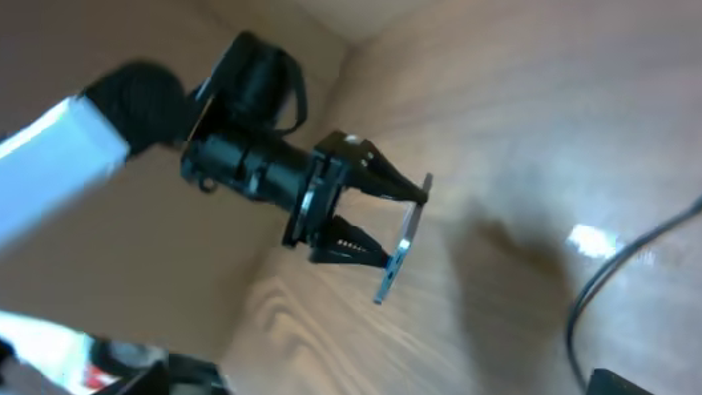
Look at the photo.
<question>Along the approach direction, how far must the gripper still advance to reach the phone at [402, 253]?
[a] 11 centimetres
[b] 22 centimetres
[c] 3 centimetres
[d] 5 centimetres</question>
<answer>[b] 22 centimetres</answer>
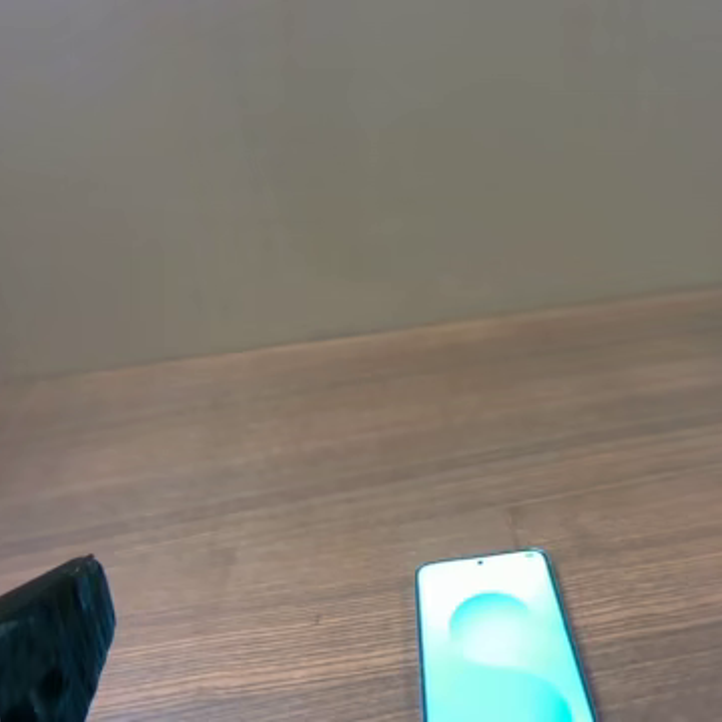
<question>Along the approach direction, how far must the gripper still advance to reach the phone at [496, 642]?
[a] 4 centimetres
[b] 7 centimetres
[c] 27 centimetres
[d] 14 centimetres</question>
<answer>[d] 14 centimetres</answer>
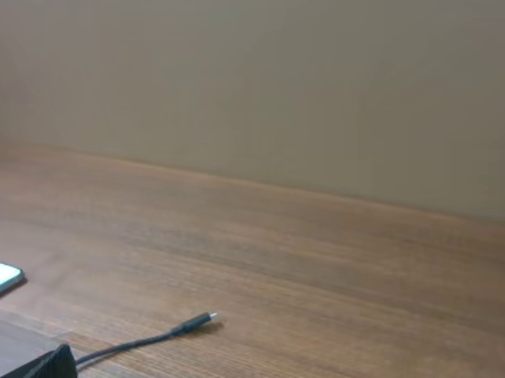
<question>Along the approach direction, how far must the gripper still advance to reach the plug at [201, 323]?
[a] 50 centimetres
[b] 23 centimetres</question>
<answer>[b] 23 centimetres</answer>
